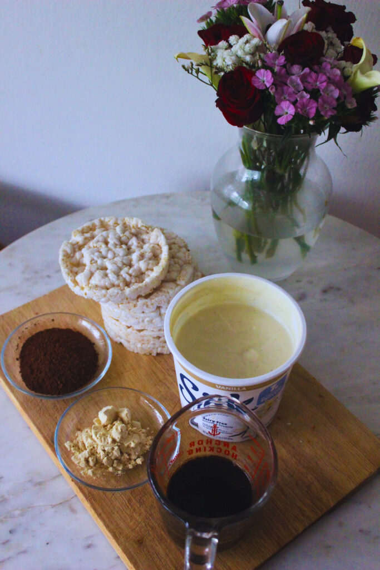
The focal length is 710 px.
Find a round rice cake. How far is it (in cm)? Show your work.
Pixel: (115, 259)
Opposite edges: (60, 265), (168, 254)
Size in the image = sqrt((168 - 60)^2 + (265 - 254)^2) = 109 px
Real size ≈ 9.9 cm
Depth = focal length * real size / size in the image = 710 * 9.9 / 109 = 64.5 cm
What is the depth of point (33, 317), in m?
0.703
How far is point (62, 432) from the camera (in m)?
0.610
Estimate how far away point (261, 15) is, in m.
0.576
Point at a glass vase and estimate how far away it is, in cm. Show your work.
Pixel: (270, 202)
Opposite edges: (260, 275), (278, 136)
Size in the image = sqrt((278 - 260)^2 + (275 - 136)^2) = 140 px
Real size ≈ 13.6 cm
Depth = focal length * real size / size in the image = 710 * 13.6 / 140 = 69.0 cm
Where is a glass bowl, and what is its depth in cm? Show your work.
Pixel: (86, 419)
Opposite edges: (70, 476), (143, 393)
Size in the image = sqrt((143 - 70)^2 + (476 - 393)^2) = 111 px
Real size ≈ 9.6 cm
Depth = focal length * real size / size in the image = 710 * 9.6 / 111 = 61.4 cm
